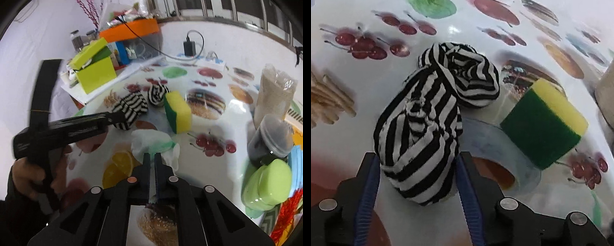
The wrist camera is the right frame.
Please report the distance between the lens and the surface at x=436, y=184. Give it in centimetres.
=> Approximately 11.9 centimetres.
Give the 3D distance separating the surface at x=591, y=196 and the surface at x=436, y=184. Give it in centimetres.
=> Approximately 16.2 centimetres.
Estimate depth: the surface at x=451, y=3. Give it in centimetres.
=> Approximately 31.9 centimetres.
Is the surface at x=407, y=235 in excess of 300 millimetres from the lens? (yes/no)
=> No.
